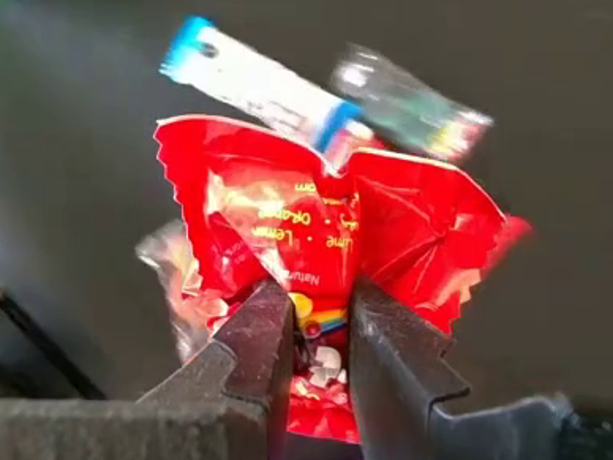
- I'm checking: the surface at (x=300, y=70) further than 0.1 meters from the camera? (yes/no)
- Yes.
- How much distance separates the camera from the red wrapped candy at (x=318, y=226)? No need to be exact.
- 0.09 meters.
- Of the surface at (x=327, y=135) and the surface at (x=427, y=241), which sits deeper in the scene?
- The surface at (x=327, y=135).
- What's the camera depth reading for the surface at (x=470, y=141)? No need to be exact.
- 0.26 meters.
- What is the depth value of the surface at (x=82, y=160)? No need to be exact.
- 0.27 meters.
